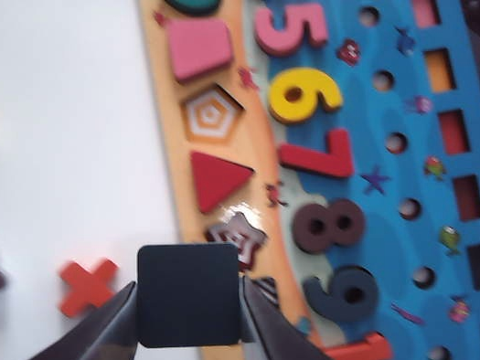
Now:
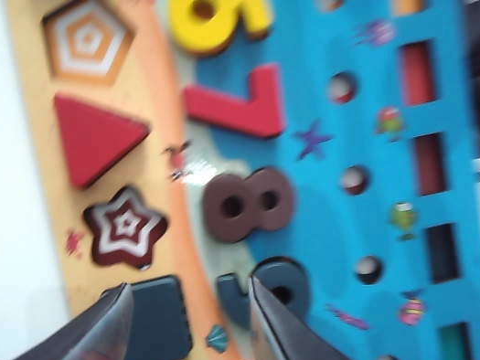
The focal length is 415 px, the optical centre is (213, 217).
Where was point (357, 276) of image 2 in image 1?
[415, 282]
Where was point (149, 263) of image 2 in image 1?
[251, 268]
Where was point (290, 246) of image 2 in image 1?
[361, 257]
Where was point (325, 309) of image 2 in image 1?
[390, 307]
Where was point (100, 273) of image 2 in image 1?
hidden
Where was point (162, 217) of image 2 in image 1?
[261, 234]
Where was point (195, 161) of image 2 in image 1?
[286, 194]
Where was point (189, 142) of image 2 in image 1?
[282, 181]
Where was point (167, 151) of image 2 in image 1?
[266, 187]
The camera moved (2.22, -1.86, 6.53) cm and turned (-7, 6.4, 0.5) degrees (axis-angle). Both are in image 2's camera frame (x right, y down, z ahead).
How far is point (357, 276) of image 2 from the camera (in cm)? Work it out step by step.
Same point in image 1: (415, 282)
Lens distortion: small
With the camera's turn undone = (415, 282) rotated by (7, -6.4, -0.5) degrees = (359, 227)
Disparity in y = 227 - 276 = -49 px
Pixels from centre = 227 - 217 = 10 px
Depth = (focal length * move down - pixels from centre * move ahead) / disparity = (415 * (-1.86) - 10 * 6.53) / (-49) = (-771.9 - 65.3) / (-49) = -837.2 / (-49) = 17.1 cm
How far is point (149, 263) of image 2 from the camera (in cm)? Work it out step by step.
Same point in image 1: (251, 268)
Lens distortion: small
With the camera's turn undone = (251, 268) rotated by (7, -6.4, -0.5) degrees = (205, 217)
Disparity in x = 205 - 149 = 56 px
Pixels from centre = 205 - 213 = -8 px
Depth = (focal length * move right - pixels from centre * move ahead) / disparity = (415 * 2.22 - (-8) * 6.53) / 56 = (921.3 - (-52.24)) / 56 = 973.54 / 56 = 17.4 cm
